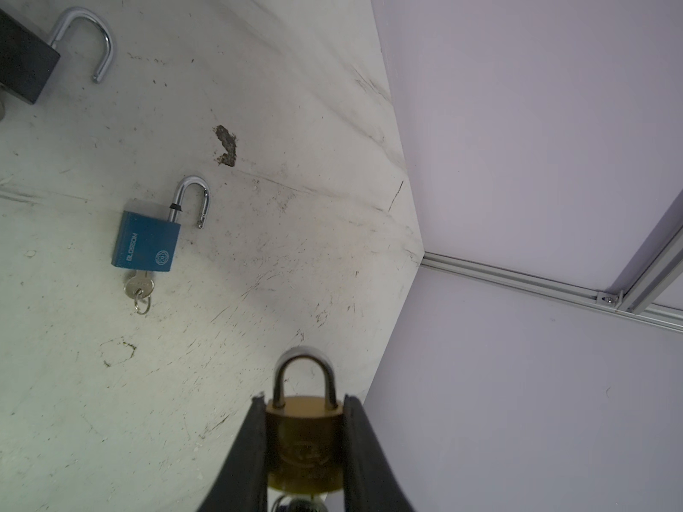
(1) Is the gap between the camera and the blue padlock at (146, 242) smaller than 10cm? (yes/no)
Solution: No.
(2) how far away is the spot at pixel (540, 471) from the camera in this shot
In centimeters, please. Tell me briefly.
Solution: Roughly 57.4cm from the viewpoint.
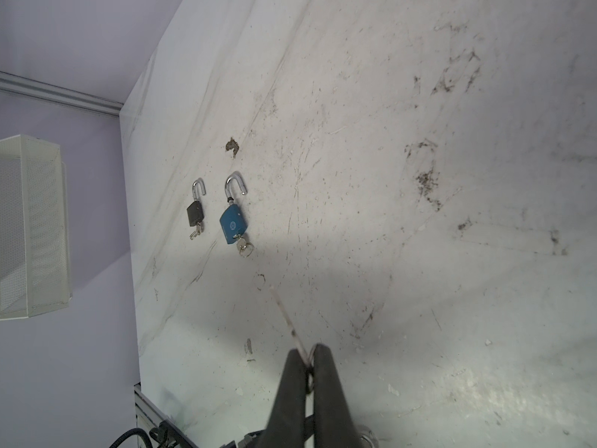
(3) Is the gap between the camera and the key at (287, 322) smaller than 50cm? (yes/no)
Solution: Yes.
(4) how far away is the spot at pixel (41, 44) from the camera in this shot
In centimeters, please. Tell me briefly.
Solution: Roughly 51.8cm from the viewpoint.
